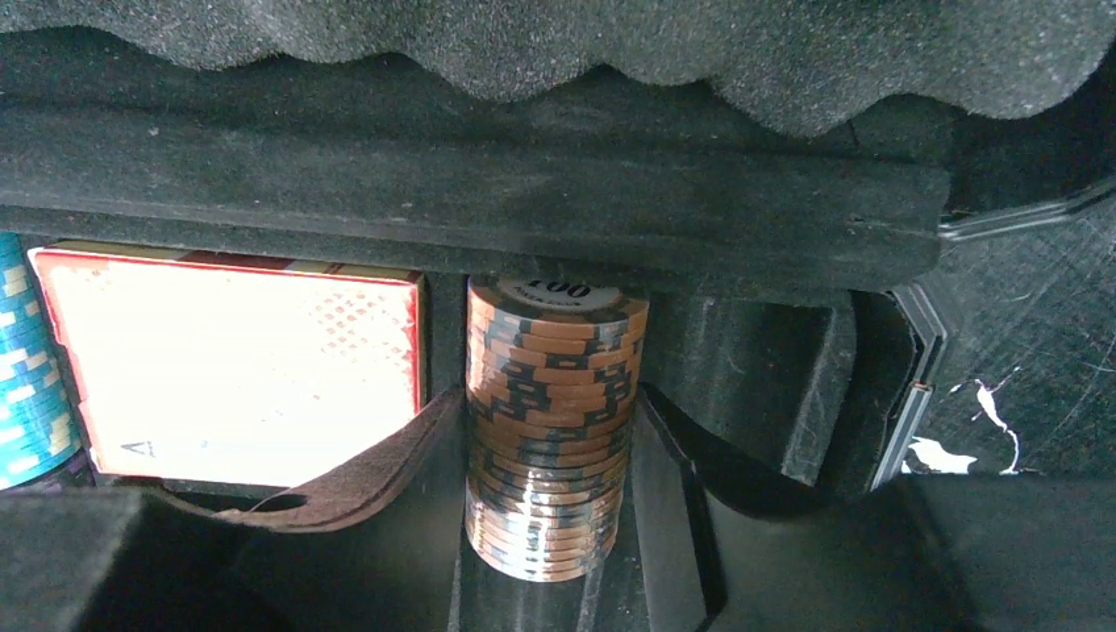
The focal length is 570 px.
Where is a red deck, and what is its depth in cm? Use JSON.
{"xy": [237, 362], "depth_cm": 14.3}
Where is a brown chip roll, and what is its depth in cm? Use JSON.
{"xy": [550, 436], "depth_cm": 12.3}
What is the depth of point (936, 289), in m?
0.112
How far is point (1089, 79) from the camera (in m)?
0.082
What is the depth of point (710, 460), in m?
0.091
